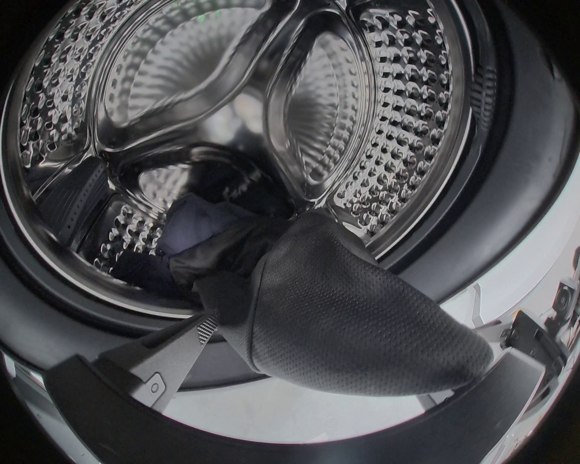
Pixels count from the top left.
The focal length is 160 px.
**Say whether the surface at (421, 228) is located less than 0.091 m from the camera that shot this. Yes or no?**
No

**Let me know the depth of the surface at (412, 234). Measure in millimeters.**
I'd say 129 mm.

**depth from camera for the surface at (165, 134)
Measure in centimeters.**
Depth: 16.9 cm.

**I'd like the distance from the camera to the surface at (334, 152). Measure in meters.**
I'd estimate 0.303 m.

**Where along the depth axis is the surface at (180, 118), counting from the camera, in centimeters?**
The camera is 15.9 cm from the surface at (180, 118).

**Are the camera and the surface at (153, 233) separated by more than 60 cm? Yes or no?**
No

